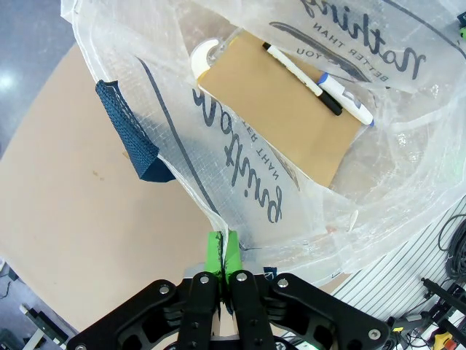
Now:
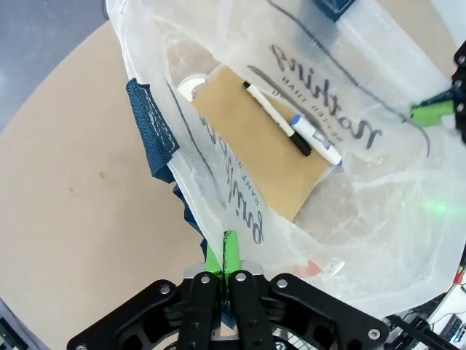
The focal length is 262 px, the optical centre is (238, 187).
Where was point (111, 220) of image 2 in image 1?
[139, 200]
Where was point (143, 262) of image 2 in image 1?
[174, 240]
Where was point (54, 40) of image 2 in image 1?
[64, 32]
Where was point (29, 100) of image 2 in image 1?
[42, 90]
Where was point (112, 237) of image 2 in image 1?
[141, 217]
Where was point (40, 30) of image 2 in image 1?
[48, 24]
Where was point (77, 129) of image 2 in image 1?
[95, 112]
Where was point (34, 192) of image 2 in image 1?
[57, 181]
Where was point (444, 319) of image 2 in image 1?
out of view
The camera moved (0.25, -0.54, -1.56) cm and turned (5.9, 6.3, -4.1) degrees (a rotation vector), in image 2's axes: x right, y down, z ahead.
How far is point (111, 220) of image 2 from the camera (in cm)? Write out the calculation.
Match in image 1: (139, 200)
Lens distortion: too large to triangulate
Estimated depth ≈ 36.8 cm
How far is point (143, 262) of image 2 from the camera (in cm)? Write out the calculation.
Match in image 1: (174, 240)
Lens distortion: too large to triangulate
Estimated depth ≈ 38.3 cm
